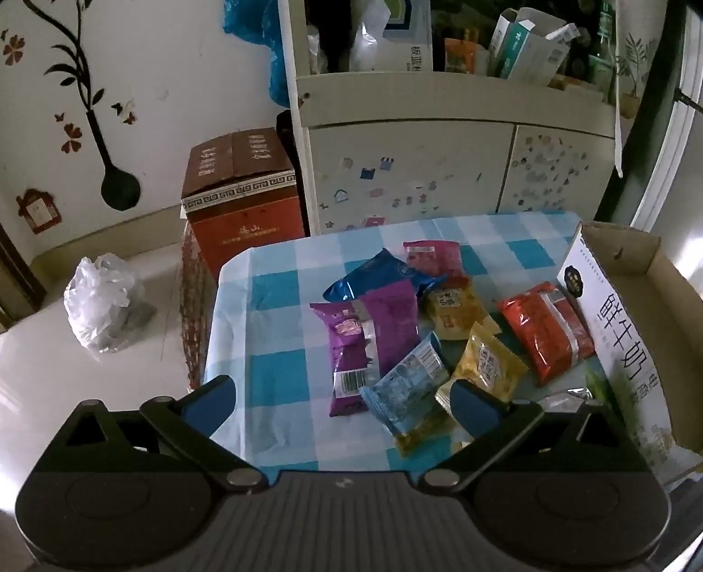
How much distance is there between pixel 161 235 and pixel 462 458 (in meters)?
1.008

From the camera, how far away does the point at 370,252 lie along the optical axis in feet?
1.314

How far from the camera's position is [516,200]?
1.471 feet

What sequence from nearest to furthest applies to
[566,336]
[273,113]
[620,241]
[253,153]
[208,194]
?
[566,336] → [620,241] → [208,194] → [253,153] → [273,113]

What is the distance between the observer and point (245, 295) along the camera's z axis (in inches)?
14.22

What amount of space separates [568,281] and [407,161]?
0.778ft

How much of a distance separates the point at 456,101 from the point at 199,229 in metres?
0.470

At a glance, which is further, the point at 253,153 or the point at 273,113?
the point at 273,113

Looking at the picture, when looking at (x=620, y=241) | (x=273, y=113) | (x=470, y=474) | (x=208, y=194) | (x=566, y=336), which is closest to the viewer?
(x=470, y=474)

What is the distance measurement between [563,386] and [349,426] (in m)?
0.205

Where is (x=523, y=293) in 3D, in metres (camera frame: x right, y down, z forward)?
(0.178, 0.006, 0.314)

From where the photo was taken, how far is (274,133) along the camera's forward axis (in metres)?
0.679

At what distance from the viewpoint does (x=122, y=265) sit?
65.7cm

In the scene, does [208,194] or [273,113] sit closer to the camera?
[208,194]

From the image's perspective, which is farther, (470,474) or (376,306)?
(376,306)

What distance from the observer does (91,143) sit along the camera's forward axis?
24.21 inches

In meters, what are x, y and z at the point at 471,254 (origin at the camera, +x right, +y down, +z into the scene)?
(0.147, -0.039, 0.392)

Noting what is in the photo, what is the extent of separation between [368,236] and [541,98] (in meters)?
0.306

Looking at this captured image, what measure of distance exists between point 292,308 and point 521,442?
29.5 centimetres

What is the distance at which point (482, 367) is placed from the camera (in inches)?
9.78

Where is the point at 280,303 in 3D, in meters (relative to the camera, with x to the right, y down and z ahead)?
(-0.076, 0.018, 0.352)

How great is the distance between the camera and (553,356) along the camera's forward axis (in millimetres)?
260

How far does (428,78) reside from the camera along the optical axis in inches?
12.08
